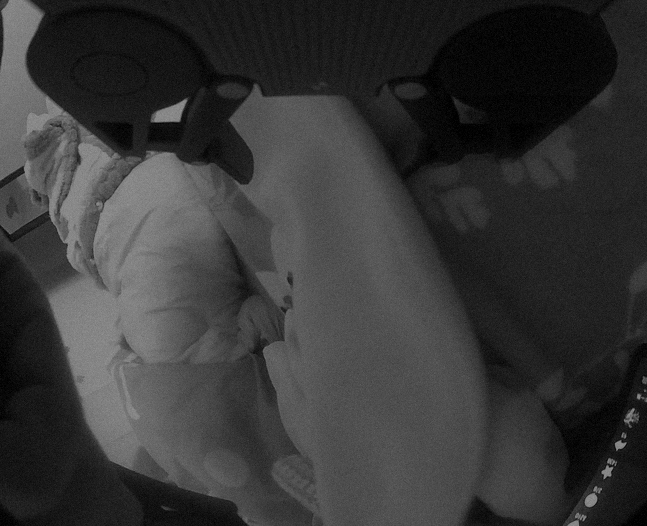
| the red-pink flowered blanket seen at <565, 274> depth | 9.7 centimeters |
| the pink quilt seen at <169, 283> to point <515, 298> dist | 39.8 centimeters |
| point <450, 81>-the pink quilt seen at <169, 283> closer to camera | point <450, 81> |
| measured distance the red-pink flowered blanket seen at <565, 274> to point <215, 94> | 14.1 centimeters |
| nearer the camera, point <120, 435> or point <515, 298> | point <515, 298> |
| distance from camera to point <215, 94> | 6.2 centimeters |
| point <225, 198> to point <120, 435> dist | 216.1 centimeters |
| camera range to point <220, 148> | 10.8 centimeters |
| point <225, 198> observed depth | 38.6 centimeters |
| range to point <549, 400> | 11.0 centimeters |
